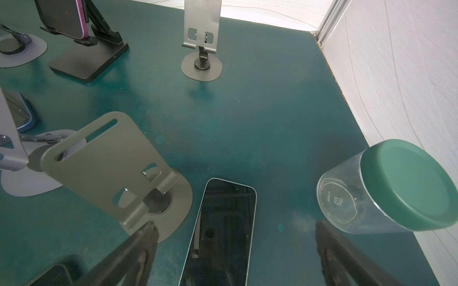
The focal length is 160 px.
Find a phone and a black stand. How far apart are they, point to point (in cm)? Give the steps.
Phone: pixel (217, 262), depth ≈ 18.3 cm
Black stand: pixel (85, 61), depth ≈ 28.5 cm
Difference across the image ≈ 35.9 cm
Depth difference = 28.5 − 18.3 = 10.2 cm
Distance = √(difference across the image² + depth difference²) = √(35.9² + 10.2²) = 37.3 cm
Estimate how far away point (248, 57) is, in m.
0.390
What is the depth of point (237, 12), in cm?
47.4
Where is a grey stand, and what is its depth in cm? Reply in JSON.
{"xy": [102, 171], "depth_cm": 12.3}
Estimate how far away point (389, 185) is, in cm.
14.6
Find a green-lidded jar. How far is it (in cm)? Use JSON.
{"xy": [390, 191], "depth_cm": 14.5}
